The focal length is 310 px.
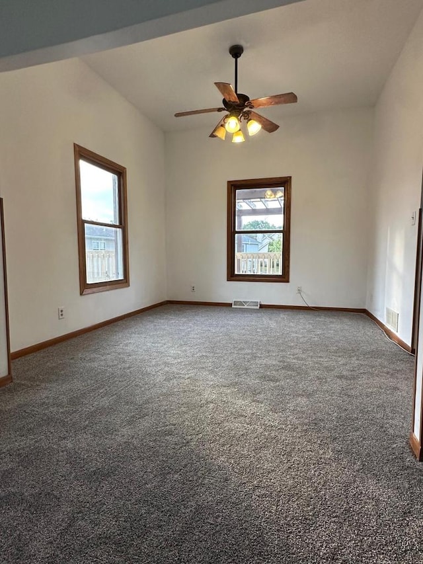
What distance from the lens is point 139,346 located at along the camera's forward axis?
3191 mm

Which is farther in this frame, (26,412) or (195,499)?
(26,412)

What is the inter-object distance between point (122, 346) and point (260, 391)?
1.64 metres

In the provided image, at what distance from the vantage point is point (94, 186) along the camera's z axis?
402cm

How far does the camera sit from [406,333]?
10.0 ft

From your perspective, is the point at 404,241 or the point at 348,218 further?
the point at 348,218

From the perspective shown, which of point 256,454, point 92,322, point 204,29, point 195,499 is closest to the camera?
point 195,499

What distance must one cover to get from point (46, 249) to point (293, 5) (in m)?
3.18

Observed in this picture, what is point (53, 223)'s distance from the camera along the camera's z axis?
3238 millimetres

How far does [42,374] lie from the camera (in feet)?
8.02

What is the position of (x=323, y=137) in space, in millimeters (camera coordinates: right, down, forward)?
(1786, -2297, 4992)

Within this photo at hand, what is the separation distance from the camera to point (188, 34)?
10.0ft

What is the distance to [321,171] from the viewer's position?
5047mm

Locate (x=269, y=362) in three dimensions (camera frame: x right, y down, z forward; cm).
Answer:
(50, 69, 269)

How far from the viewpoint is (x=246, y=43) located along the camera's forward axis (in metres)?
3.22

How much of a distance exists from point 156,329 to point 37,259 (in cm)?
155

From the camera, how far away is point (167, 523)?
107 centimetres

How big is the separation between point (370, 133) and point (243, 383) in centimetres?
452

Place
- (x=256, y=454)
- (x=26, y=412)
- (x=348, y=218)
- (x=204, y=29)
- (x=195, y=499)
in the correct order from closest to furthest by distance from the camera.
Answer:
(x=195, y=499) < (x=256, y=454) < (x=26, y=412) < (x=204, y=29) < (x=348, y=218)

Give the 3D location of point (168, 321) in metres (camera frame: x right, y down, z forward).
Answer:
(-0.59, 0.55, 4.36)

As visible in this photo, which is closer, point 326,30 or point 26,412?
point 26,412

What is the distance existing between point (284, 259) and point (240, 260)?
30.2 inches

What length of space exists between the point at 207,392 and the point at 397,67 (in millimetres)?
4088
